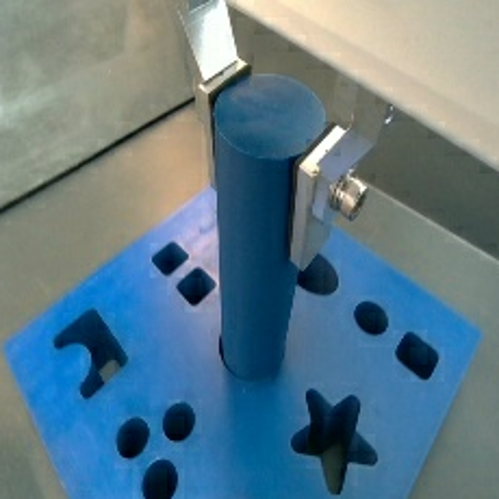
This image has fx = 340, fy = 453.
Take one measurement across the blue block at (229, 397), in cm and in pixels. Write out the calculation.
Real size ≈ 24.3 cm
Edge pixels: (46, 312), (414, 483)
Size in the image = √((414 - 46)² + (483 - 312)²) = 406 px
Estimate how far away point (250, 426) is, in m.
0.190
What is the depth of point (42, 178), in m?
0.401
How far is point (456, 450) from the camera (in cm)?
23.0
